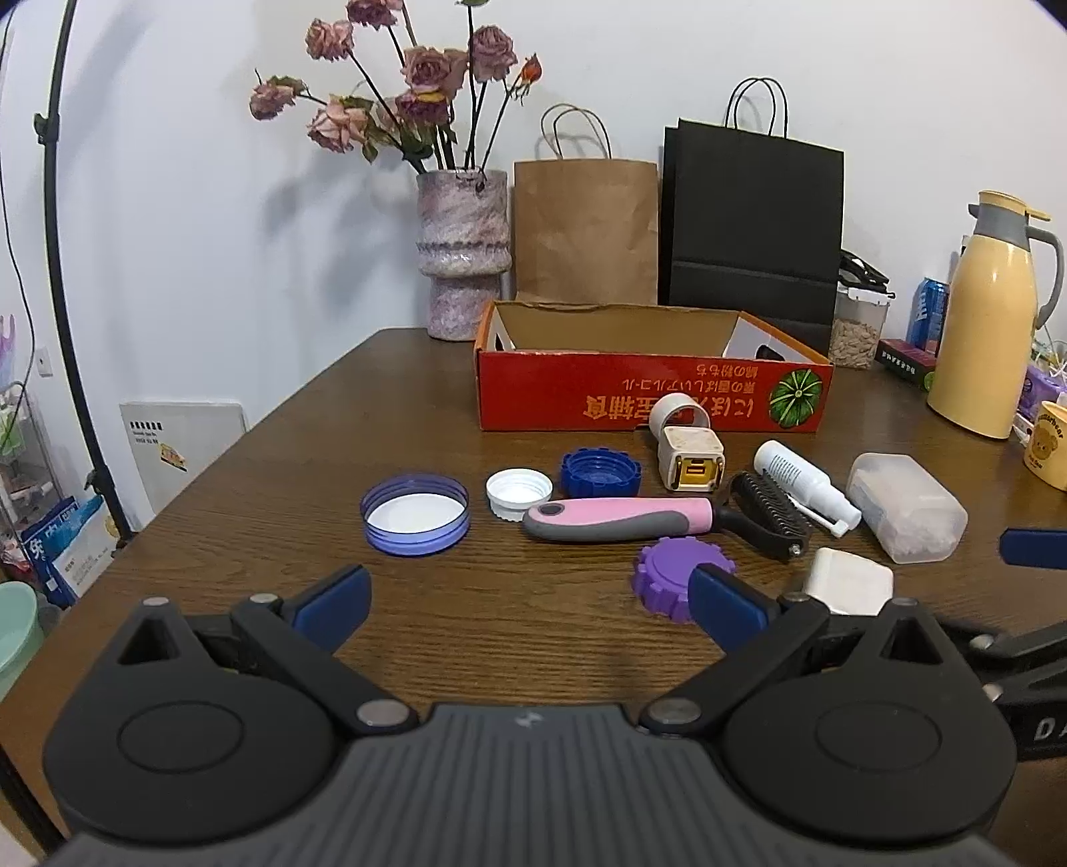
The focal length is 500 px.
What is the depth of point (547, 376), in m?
0.399
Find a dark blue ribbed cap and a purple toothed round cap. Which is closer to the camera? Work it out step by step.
Dark blue ribbed cap: at (601, 471), depth ≈ 33.8 cm
Purple toothed round cap: at (665, 577), depth ≈ 23.6 cm
Compare the depths: 23.6 < 33.8
Answer: purple toothed round cap
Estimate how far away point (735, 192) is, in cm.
56.7
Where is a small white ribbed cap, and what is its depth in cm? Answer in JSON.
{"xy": [517, 494], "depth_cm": 30.7}
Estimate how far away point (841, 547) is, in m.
0.275
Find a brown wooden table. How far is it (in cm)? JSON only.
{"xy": [427, 633], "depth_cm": 22.5}
